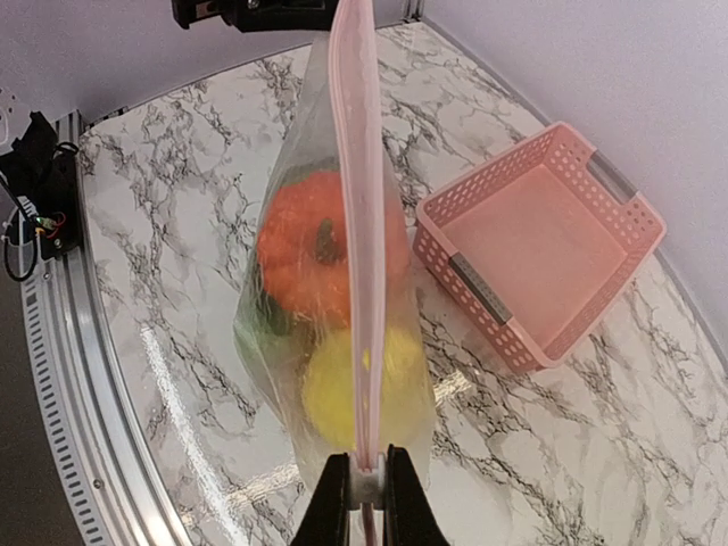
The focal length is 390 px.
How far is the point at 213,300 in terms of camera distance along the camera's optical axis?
414mm

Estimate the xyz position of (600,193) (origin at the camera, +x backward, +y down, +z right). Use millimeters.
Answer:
(-466, -106, 340)

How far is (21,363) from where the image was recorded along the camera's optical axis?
1.170 ft

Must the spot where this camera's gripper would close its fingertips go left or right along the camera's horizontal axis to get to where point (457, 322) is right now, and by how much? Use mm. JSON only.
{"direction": "right", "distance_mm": 110}

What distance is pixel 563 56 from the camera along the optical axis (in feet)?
1.678

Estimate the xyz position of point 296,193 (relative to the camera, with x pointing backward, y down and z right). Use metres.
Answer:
(-0.183, -0.036, -0.028)

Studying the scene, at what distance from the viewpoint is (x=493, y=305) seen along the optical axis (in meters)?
0.339

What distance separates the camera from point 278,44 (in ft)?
2.162

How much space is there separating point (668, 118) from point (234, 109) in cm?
64.4

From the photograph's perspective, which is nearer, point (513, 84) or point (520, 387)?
point (520, 387)

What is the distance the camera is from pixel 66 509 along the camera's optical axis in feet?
0.956

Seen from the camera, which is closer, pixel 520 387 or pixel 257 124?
pixel 520 387

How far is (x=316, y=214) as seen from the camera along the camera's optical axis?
178 millimetres

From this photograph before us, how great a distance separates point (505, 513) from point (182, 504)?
0.325 m

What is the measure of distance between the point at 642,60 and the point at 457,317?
0.451 m

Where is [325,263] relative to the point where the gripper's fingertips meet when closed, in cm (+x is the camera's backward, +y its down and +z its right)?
(-8.1, -5.4, -1.6)

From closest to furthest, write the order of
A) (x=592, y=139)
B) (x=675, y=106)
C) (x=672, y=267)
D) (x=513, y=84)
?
(x=675, y=106)
(x=672, y=267)
(x=592, y=139)
(x=513, y=84)

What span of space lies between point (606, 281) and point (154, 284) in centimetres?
56.8

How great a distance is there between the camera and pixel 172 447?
0.339 m

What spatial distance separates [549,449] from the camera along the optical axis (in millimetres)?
357

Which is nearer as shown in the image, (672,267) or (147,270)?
(147,270)

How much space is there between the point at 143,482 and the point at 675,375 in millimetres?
657

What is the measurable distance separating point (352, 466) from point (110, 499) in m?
0.388

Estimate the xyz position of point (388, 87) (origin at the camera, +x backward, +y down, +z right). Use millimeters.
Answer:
(-591, -298, 54)

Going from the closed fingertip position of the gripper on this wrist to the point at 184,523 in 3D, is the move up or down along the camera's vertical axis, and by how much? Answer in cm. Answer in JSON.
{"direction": "down", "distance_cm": 19.9}

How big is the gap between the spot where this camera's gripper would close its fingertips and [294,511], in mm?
297

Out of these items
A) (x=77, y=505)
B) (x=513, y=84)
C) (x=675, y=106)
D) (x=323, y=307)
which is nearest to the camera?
(x=323, y=307)
